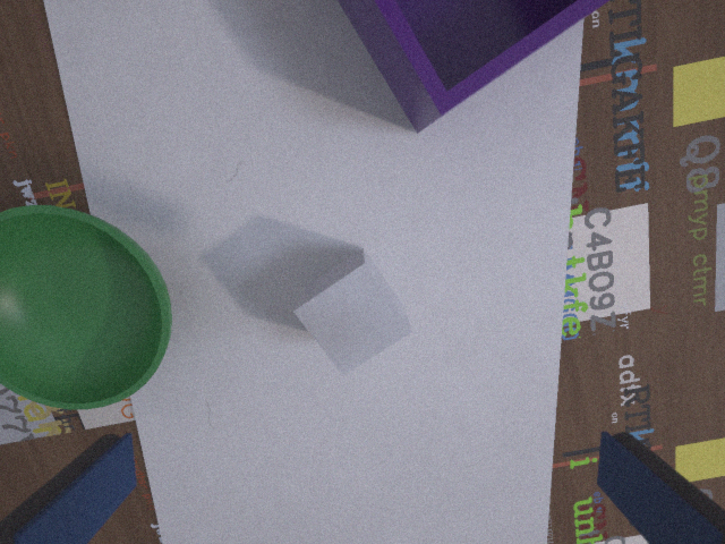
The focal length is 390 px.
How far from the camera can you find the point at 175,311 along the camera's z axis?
0.592 ft

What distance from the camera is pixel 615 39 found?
0.517 feet

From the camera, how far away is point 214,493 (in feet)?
0.671

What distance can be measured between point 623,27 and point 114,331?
25.5 cm

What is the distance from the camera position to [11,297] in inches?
6.58

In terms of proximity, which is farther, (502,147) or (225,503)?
(225,503)

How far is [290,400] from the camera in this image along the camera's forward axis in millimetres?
192

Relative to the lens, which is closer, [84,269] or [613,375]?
[84,269]

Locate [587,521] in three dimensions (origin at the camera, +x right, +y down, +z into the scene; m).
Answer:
(0.125, 0.139, 0.214)

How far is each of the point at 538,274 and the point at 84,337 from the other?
0.696ft

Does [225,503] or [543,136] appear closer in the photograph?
[543,136]

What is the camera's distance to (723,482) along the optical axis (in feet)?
0.687

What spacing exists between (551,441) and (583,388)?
0.033m

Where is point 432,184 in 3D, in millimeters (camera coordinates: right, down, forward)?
(30, -38, 168)

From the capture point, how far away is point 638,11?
0.510 ft

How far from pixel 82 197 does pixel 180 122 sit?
56 millimetres

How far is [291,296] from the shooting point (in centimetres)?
18.0

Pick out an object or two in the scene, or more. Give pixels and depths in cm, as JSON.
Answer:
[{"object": "bowl", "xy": [77, 308], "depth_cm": 17.5}]
